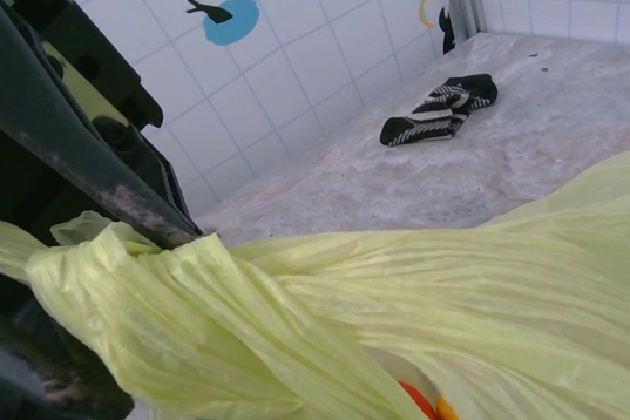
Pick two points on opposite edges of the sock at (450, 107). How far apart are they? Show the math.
Physical span ≈ 15.5 cm
Edges: (393, 146), (491, 80)
Apparent span = √((491 − 393)² + (146 − 80)²) = 118 px
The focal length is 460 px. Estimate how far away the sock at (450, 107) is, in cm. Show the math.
Distance = focal length × physical span ÷ apparent span = 460 × 15.5 ÷ 118 = 60.4 cm
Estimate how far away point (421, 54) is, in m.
0.80
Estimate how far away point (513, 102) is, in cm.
56.8
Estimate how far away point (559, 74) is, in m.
0.57
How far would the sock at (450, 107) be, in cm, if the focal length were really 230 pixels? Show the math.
Distance = focal length × physical span ÷ apparent span = 230 × 15.5 ÷ 118 = 30.2 cm
